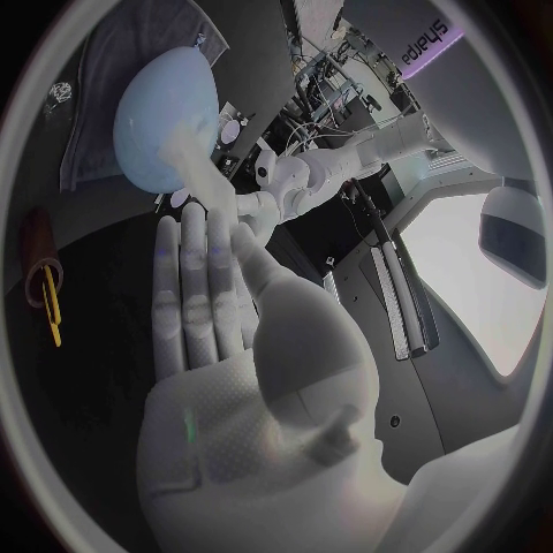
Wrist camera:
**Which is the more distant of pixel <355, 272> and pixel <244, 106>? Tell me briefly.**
When pixel <355, 272> and pixel <244, 106> are compared by camera distance, the farther is pixel <355, 272>.

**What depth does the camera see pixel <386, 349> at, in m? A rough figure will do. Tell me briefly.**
The camera is separated from pixel <386, 349> by 1.2 metres.

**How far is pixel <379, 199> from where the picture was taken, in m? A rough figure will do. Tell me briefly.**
Pixel <379, 199> sits 2.4 metres from the camera.

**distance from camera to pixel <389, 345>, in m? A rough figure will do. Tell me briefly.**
In this image, the depth of pixel <389, 345> is roughly 1.2 metres.

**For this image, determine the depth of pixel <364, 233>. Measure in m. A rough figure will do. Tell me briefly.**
Seen from the camera, pixel <364, 233> lies at a depth of 2.7 metres.

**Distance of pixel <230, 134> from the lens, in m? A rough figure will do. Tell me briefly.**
In camera coordinates, pixel <230, 134> has a depth of 0.4 metres.

